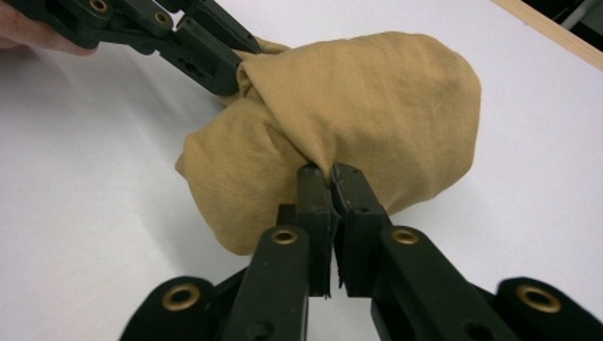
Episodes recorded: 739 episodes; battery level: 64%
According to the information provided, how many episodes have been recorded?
A total of 739 episodes have been recorded.
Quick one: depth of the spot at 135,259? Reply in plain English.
That's 13.2 cm.
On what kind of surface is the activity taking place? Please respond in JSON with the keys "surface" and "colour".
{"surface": "flat, smooth tabletop", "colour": "white"}
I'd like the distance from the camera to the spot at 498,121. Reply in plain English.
It's roughly 22.1 cm from the lens.
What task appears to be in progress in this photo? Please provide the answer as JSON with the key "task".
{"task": "handling or folding a piece of cloth with two grippers"}
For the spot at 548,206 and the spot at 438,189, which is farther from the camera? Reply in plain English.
The spot at 548,206, it's more distant.
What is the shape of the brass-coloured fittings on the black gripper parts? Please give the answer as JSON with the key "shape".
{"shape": "round, ring-like"}
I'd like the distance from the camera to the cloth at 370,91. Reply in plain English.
I'd estimate 11.5 cm.
